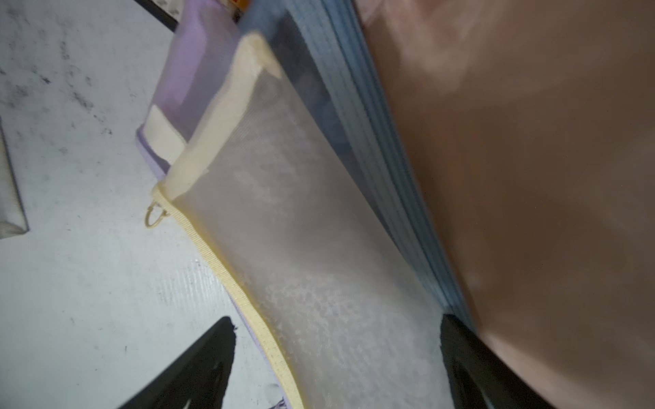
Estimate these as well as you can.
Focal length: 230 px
Between point x=85, y=57 and point x=265, y=384, the lens is nearest to point x=85, y=57.
The z-distance from the camera to point x=94, y=256 is 18.5 cm.
In this image, the depth of point x=114, y=218 is roughly 17.0 cm.
From the look of it, point x=90, y=267 is 18.9 cm from the camera.
The vector from point x=94, y=256 to point x=159, y=171 has a length of 10.9 cm.
The range from the camera to point x=159, y=171 is 14.6 cm.
The distance between the lens and point x=162, y=378 is 6.5 cm.
